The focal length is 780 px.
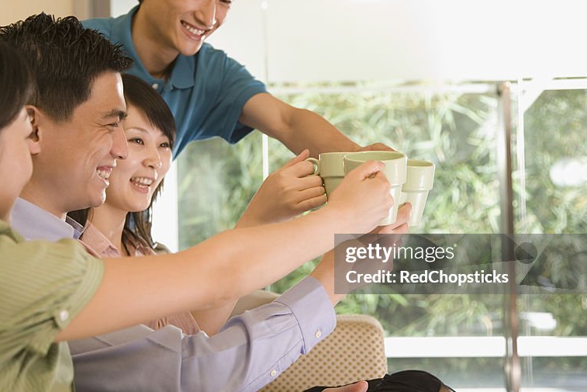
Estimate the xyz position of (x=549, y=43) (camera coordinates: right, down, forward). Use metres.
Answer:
(0.88, -0.52, 2.73)

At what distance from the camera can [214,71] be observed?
6.32 feet

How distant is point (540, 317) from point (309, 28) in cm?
131

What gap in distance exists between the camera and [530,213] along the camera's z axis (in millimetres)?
2818

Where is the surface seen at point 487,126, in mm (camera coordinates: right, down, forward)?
(717, -259, 2930)

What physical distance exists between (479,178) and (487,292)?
43cm

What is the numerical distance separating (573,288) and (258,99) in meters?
1.49

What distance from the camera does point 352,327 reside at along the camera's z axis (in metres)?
1.88

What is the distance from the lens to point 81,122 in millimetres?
1194

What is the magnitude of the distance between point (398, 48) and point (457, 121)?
39cm

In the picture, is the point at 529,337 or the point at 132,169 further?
the point at 529,337

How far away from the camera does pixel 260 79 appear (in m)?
2.69

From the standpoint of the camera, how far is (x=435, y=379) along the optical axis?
1710 millimetres

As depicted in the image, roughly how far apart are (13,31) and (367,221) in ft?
2.21

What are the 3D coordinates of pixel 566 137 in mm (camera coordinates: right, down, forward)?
(955, -205, 2788)

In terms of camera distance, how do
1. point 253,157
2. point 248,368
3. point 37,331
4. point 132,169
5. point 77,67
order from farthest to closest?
point 253,157 → point 132,169 → point 77,67 → point 248,368 → point 37,331

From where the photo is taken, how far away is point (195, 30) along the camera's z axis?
1.86 meters

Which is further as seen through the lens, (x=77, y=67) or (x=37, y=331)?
(x=77, y=67)

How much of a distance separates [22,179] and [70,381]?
0.23 m

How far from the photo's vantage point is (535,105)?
2780 mm

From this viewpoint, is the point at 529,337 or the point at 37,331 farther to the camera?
the point at 529,337

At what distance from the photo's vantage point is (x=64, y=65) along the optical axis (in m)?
1.21

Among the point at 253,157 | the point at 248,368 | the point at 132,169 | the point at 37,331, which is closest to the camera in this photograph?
the point at 37,331
